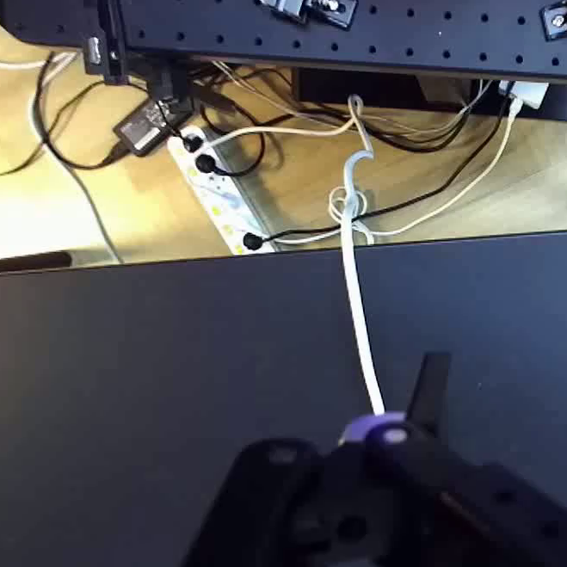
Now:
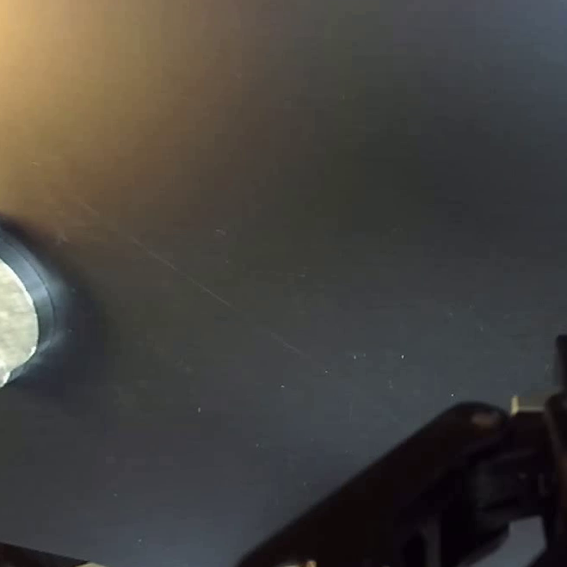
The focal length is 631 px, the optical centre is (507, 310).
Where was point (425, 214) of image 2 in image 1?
[193, 484]
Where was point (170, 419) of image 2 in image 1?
out of view
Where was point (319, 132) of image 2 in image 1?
[85, 438]
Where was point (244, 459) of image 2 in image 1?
out of view
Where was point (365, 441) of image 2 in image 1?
out of view
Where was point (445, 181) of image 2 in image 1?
[204, 453]
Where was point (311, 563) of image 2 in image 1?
on the gripper
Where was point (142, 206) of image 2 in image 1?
out of view
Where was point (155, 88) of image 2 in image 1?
out of view
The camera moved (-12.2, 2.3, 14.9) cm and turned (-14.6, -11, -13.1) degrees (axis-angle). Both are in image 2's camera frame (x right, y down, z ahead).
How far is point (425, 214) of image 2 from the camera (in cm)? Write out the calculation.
Match in image 1: (193, 484)
Lens distortion: small
With the camera's turn undone = (193, 484) rotated by (14.6, 11, 13.1) degrees = (327, 259)
Shift in x = 327 - 425 = -98 px
Pixels from centre = 327 - 507 = -180 px
Depth = (focal length × move right - pixels from centre × move ahead) / shift = (631 × (-12.2) - (-180) × 14.9) / (-98) = (-7698.2 - (-2682)) / (-98) = -5016.2 / (-98) = 51.2 cm
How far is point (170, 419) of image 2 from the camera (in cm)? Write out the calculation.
Match in image 1: out of view, so can't triangulate
Depth ≈ 64.9 cm
